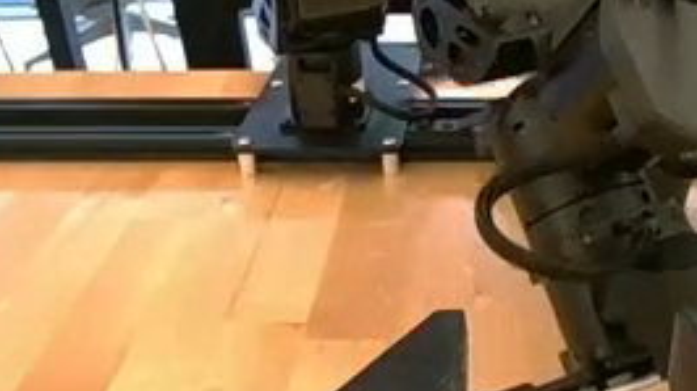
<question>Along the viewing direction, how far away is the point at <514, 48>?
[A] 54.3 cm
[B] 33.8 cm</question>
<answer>[B] 33.8 cm</answer>
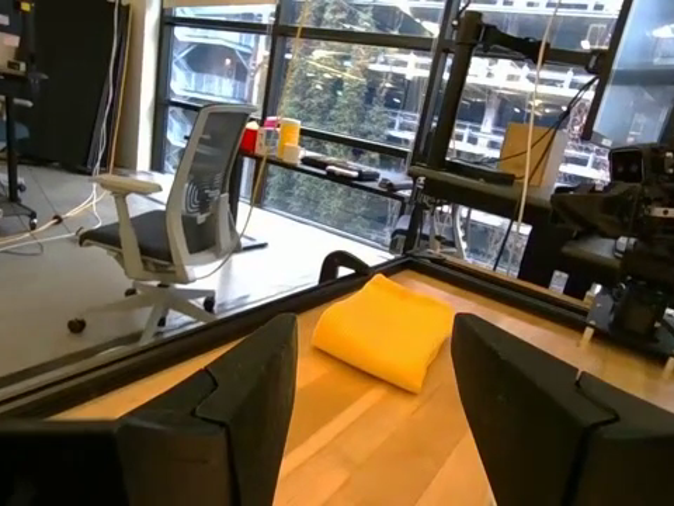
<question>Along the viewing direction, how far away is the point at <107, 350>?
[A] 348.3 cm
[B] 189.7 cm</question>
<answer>[B] 189.7 cm</answer>
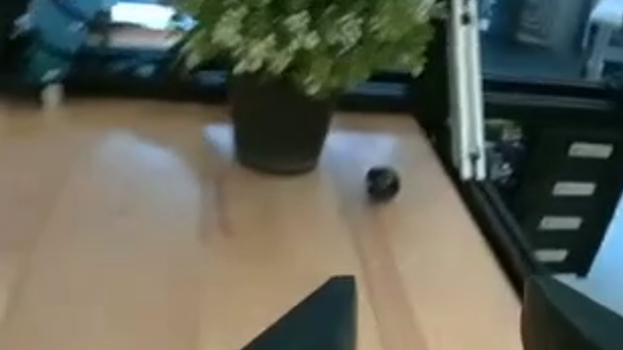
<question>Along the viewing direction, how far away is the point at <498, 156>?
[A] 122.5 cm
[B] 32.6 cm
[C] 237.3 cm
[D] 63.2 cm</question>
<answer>[D] 63.2 cm</answer>
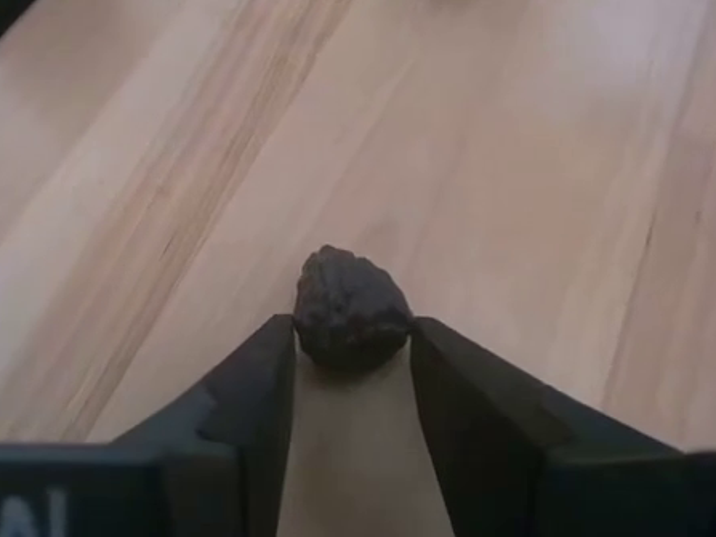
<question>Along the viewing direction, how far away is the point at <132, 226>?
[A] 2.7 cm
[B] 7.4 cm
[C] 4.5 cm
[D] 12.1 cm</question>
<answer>[D] 12.1 cm</answer>
